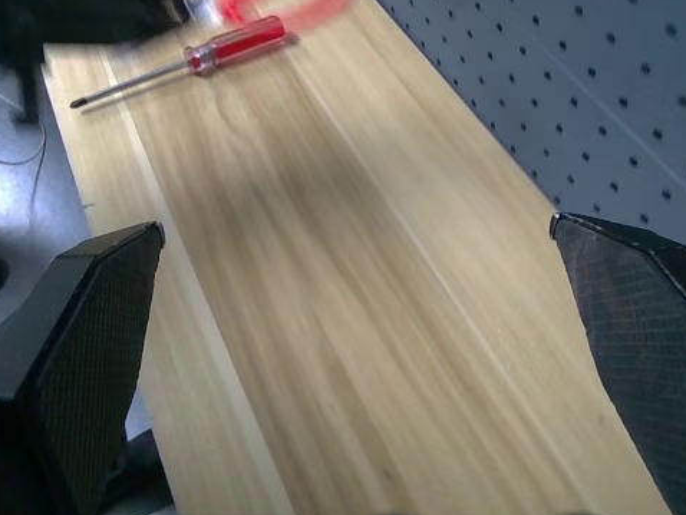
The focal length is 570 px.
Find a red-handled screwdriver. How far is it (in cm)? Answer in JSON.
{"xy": [261, 35], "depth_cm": 47.3}
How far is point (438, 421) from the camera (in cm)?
32.1
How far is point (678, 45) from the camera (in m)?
0.253
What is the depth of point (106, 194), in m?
0.401
